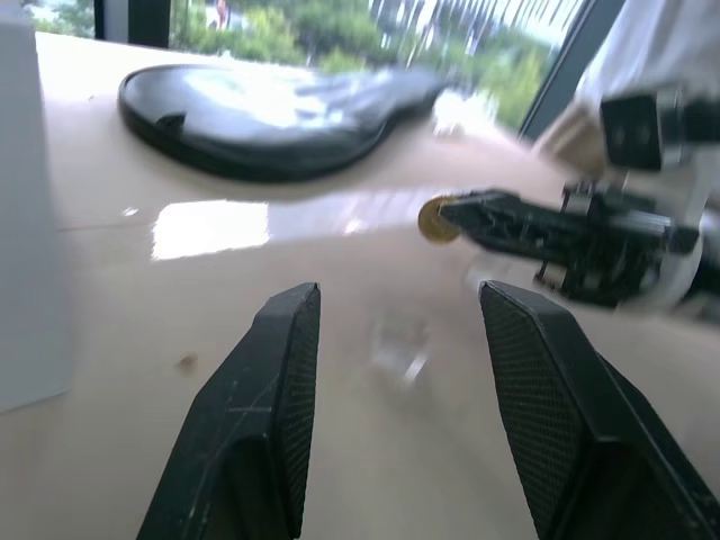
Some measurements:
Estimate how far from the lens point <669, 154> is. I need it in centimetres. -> 19.5 centimetres
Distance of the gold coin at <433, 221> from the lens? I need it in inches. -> 8.2 inches
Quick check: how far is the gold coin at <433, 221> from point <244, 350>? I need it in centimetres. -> 15.2 centimetres
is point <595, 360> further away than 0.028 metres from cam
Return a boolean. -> true
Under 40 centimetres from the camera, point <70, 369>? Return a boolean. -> true
